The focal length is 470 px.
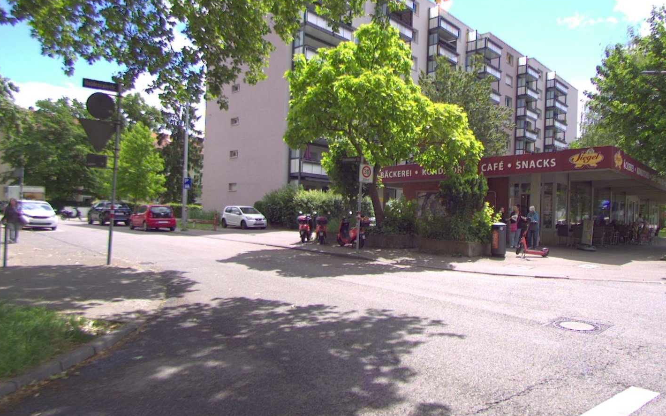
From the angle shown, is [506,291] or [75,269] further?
[75,269]

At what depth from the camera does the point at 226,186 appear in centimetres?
4149

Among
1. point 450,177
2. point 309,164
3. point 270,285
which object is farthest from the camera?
point 309,164

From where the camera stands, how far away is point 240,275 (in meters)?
10.6

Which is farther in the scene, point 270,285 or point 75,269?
point 75,269

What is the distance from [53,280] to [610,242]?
2148 cm

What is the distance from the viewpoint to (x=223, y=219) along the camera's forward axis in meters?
32.2

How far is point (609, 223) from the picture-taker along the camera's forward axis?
76.6ft

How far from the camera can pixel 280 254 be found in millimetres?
14776

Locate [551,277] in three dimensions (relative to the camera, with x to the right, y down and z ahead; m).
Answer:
(5.31, 1.62, 10.88)

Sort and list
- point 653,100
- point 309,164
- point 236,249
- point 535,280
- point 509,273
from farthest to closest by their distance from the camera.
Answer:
point 309,164, point 653,100, point 236,249, point 509,273, point 535,280

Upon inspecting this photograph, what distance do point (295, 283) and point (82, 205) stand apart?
61773mm

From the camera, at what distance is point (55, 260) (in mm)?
11904

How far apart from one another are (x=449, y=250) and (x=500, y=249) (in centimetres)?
164

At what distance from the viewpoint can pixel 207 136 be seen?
44.1m

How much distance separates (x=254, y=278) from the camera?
10125 millimetres

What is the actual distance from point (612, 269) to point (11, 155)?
6554 cm

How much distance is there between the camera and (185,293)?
338 inches

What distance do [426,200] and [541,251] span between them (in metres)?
9.91

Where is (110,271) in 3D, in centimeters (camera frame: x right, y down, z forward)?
(-487, 134, 1064)

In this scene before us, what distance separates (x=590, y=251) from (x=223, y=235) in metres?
16.6

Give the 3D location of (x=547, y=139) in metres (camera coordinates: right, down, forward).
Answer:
(31.67, -9.80, 66.78)
